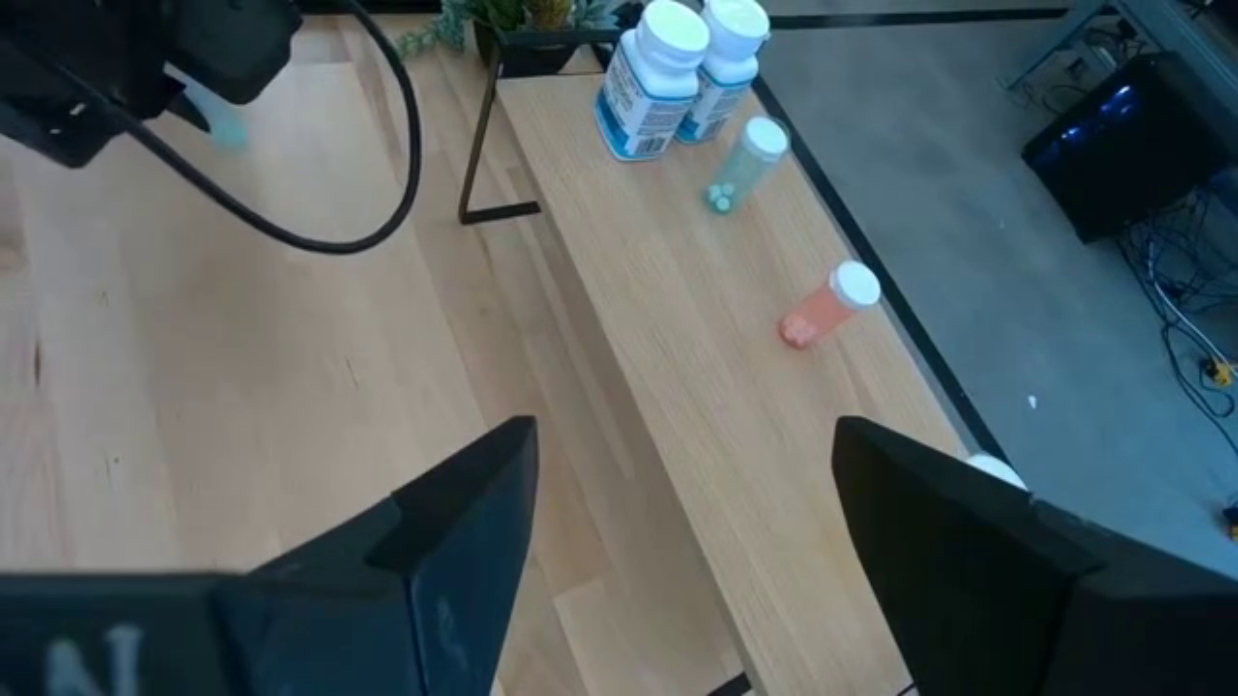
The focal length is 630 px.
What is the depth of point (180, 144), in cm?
46.0
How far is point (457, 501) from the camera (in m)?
0.074
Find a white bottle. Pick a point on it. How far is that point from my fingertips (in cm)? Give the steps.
Where the fingertips would meet: at (676, 446), depth ≈ 10.9 cm
White bottle: at (647, 95), depth ≈ 34.7 cm
Forward = object depth − fingertip depth = 34.7 − 10.9 = 23.8 cm
Right of the fingertips ≈ 0.7 cm
Down from the fingertips ≈ -15.5 cm
Total distance = √(forward² + right² + down²) = √(23.8² + 0.7² + (-15.5)²) = 28.4 cm
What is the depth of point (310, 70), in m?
0.527
